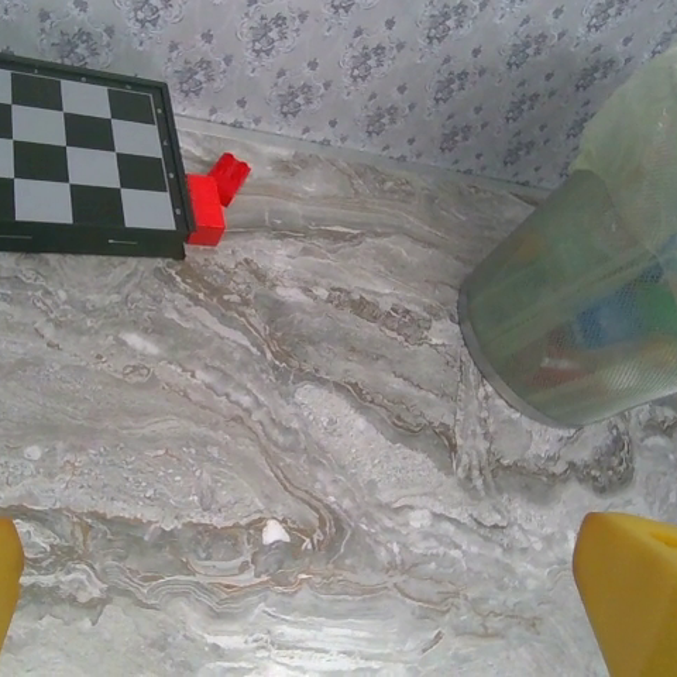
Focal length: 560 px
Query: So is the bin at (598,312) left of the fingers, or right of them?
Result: right
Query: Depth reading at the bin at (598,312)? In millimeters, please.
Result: 457
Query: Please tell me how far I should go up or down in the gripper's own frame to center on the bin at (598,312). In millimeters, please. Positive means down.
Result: 105
